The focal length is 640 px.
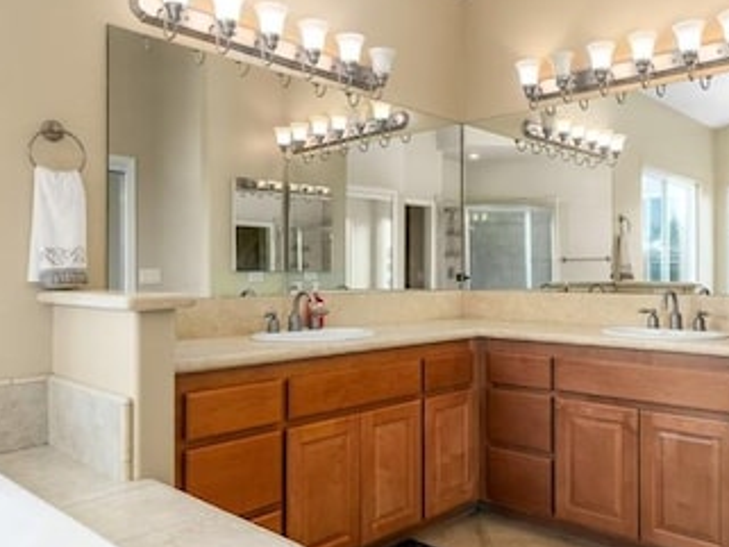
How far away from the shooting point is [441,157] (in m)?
3.52

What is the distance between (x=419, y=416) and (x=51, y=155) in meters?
1.59

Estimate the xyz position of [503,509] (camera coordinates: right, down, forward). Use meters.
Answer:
(0.63, 1.06, 2.78)

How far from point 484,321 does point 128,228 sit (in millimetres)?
1830

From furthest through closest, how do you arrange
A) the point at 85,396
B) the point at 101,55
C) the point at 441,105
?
the point at 441,105, the point at 101,55, the point at 85,396

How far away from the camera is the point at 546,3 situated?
128 inches

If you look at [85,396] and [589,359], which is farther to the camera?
[589,359]

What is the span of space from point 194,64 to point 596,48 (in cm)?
182

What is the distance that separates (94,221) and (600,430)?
6.49 feet

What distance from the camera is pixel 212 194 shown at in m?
2.62

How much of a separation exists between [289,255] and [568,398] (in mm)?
1348

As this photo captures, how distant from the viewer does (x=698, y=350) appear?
81.7 inches

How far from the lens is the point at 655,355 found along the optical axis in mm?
2218

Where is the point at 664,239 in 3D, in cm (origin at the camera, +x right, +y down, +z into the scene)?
(141, -16, 280)

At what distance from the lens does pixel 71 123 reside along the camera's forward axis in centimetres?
224

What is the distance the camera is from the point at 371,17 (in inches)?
126

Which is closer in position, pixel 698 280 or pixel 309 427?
pixel 309 427

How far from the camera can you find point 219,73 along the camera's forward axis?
2.63 metres

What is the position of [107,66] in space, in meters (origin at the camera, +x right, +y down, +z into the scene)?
(-0.85, -0.70, 2.31)

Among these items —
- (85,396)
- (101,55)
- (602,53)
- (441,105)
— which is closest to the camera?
(85,396)

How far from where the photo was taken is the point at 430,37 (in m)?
3.47

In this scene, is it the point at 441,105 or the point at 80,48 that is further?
the point at 441,105

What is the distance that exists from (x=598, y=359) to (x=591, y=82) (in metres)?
1.42
